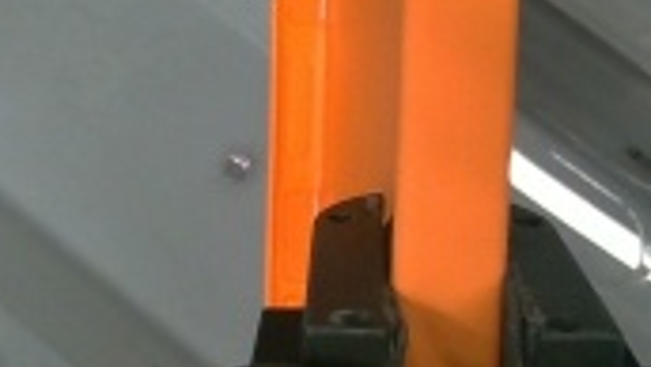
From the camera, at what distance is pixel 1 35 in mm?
209

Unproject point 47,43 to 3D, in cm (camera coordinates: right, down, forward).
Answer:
(-7.0, -3.5, 20.8)

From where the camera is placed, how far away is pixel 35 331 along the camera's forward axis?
0.195 meters

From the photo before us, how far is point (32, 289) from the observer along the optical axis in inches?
7.76

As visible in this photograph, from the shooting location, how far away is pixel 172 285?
0.196m

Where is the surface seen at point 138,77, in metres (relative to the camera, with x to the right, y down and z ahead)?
(-0.046, -0.026, 0.206)

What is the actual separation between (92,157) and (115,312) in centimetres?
3.8

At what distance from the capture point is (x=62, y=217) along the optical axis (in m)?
0.200

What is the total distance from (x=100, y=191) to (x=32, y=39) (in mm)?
43

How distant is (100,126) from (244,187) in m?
0.039

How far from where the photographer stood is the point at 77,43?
208mm

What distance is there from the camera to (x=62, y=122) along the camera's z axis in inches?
8.05

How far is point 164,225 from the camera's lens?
7.83 inches

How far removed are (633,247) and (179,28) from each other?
0.406 feet

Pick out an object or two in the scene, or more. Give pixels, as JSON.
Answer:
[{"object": "orange flat case", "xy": [403, 32]}, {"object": "clear grey plastic bin", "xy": [13, 126]}]
